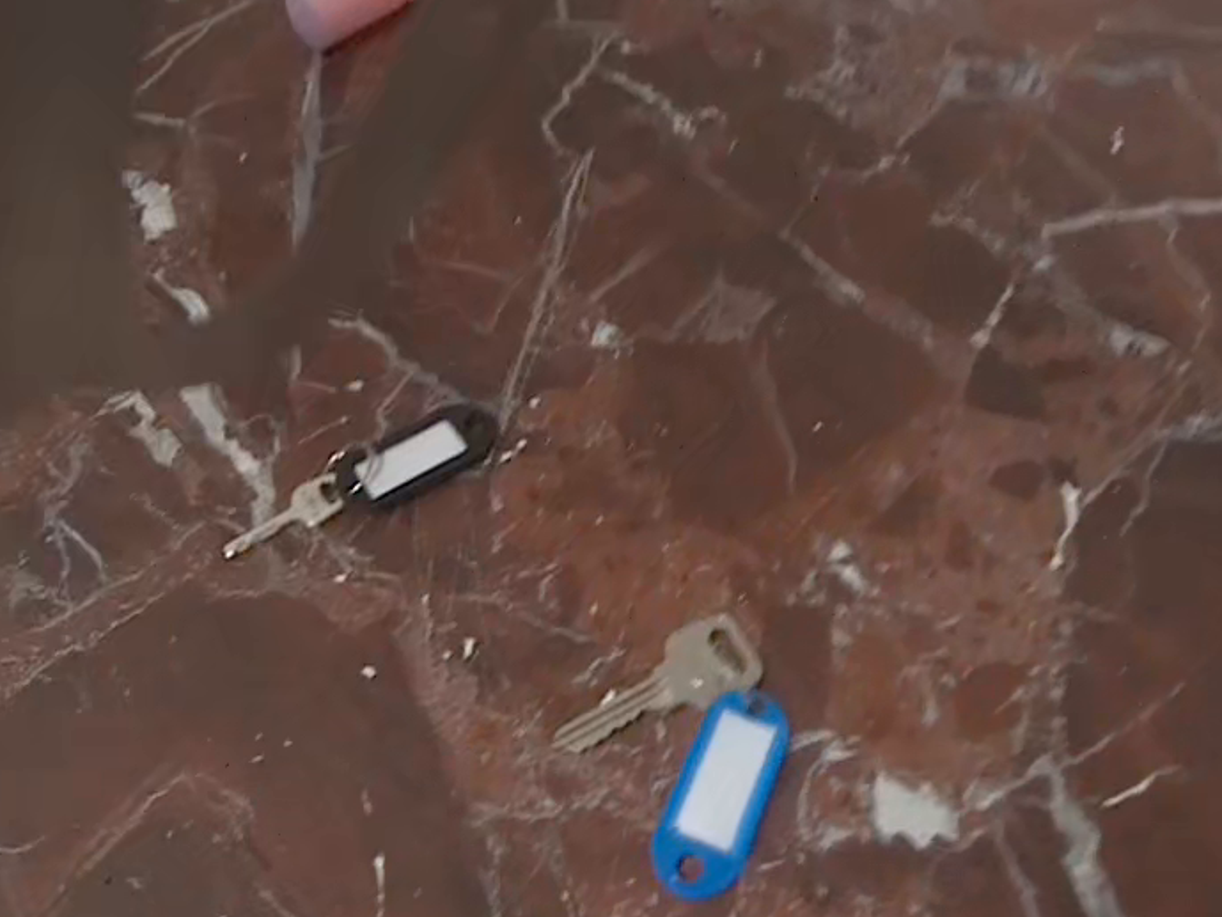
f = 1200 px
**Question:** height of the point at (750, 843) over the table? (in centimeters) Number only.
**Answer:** 0.0

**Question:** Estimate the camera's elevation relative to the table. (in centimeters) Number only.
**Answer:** 27.5

